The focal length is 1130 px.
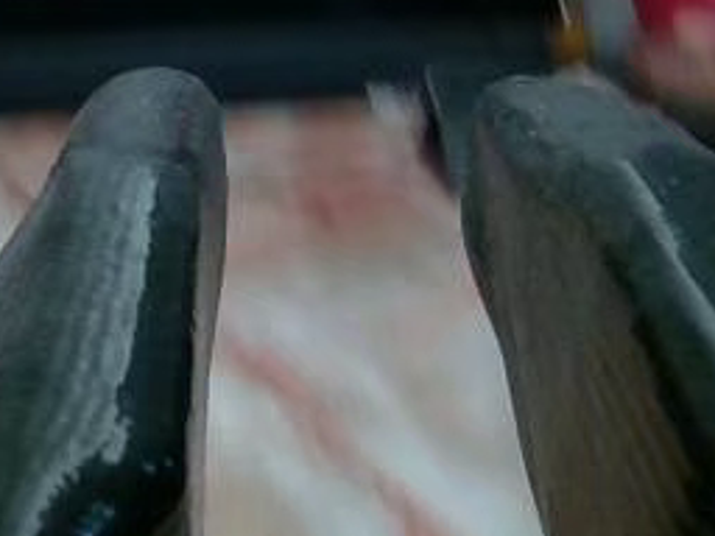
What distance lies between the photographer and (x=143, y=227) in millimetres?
67

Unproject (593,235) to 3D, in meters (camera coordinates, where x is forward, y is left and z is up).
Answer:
(0.071, -0.014, 0.002)

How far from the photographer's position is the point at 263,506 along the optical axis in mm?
364

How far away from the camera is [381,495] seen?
37.0 centimetres

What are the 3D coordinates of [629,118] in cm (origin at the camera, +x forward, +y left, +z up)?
(8.5, -1.9, 1.1)

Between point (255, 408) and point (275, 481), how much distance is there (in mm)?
50

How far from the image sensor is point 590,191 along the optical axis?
0.07 metres

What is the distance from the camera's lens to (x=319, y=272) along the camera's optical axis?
21.85 inches

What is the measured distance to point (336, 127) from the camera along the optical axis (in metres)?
0.84

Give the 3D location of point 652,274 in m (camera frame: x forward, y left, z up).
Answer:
(0.068, -0.016, 0.000)

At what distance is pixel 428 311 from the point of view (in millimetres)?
509

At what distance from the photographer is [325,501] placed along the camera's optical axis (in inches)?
14.43

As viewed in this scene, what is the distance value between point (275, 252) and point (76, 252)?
0.52m

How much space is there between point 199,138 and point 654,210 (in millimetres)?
32

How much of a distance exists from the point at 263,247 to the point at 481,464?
233 mm

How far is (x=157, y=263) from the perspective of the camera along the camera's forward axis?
65 millimetres
